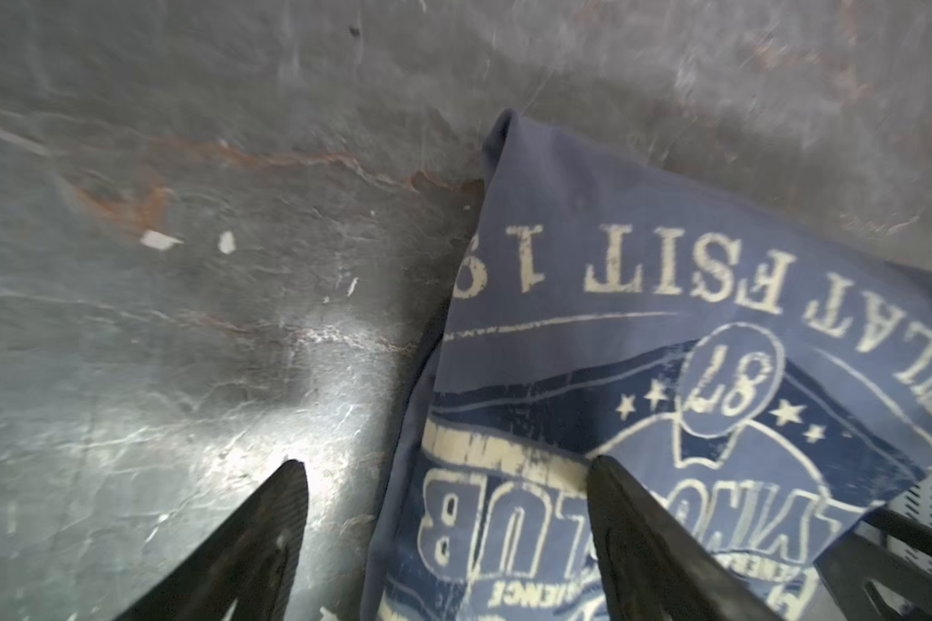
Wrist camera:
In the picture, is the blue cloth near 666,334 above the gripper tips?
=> Yes.
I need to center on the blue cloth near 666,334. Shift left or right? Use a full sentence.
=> To line up with the blue cloth near 666,334, the gripper must shift right.
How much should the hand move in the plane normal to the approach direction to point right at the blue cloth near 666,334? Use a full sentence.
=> To center the blue cloth near 666,334 on the tool axis, the gripper moves 0.060m to the right and 0.030m up.
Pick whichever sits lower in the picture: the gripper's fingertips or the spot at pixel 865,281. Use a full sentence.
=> The gripper's fingertips are lower in the picture.
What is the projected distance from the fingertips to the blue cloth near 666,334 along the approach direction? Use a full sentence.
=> Along the gripper's pointing direction, the blue cloth near 666,334 lies ahead of the fingertips by 0.021m.
